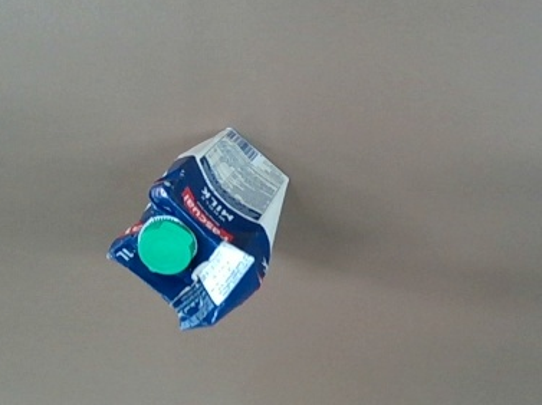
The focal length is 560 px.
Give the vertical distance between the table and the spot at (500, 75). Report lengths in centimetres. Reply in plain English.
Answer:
Relative to the table, the height of the spot at (500, 75) is 0.0 centimeters.
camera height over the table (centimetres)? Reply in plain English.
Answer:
The camera is 48.2 centimeters above the table.
